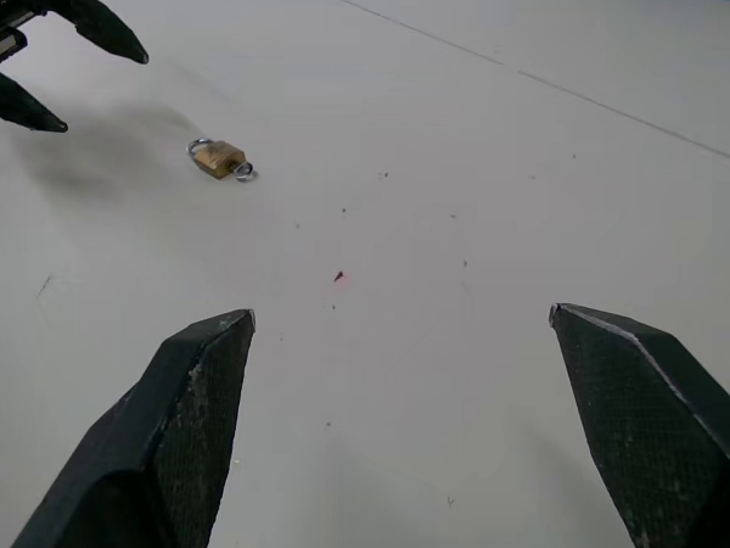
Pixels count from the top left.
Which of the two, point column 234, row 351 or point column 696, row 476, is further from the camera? point column 234, row 351
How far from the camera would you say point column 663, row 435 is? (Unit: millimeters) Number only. 66
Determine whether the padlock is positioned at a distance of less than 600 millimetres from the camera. yep
